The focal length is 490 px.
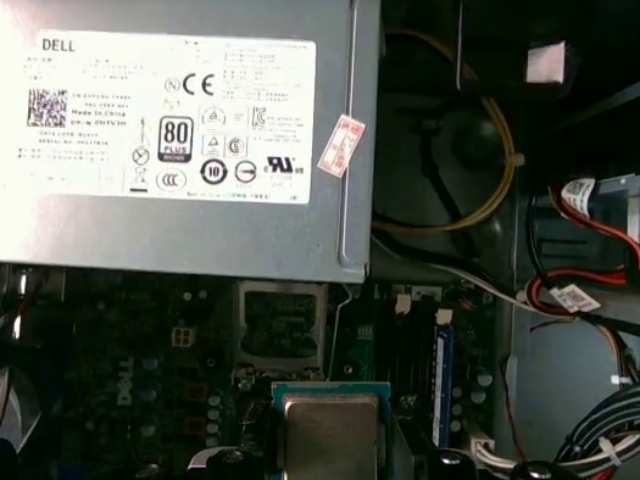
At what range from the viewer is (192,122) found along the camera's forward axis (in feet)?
0.404

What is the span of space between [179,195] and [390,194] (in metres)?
0.173

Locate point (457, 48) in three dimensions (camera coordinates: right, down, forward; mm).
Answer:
(37, -51, 129)

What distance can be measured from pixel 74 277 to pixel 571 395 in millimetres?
283

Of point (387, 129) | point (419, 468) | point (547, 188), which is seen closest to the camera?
point (419, 468)

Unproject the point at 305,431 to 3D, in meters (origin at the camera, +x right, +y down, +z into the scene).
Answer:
(-0.005, 0.059, 0.149)

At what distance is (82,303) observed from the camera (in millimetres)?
251

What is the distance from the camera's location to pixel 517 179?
27.5cm

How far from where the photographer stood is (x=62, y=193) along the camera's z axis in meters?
0.122

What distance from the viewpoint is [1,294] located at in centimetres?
21.2

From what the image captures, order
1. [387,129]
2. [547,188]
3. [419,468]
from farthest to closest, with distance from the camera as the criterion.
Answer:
1. [387,129]
2. [547,188]
3. [419,468]

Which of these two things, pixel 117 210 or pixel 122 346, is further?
pixel 122 346

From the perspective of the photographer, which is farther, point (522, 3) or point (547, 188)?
point (547, 188)

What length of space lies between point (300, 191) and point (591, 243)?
218mm

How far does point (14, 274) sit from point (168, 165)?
5.87 inches

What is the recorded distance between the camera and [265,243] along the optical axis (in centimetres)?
12.4

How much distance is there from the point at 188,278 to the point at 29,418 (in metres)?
0.098

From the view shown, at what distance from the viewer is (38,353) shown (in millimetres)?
195

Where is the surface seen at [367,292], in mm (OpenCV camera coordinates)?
(26, 29, 266)

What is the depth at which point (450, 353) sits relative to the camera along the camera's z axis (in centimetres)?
24.5

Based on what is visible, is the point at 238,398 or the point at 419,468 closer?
the point at 419,468

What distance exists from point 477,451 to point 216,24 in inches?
9.00

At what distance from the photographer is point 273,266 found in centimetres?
12.4
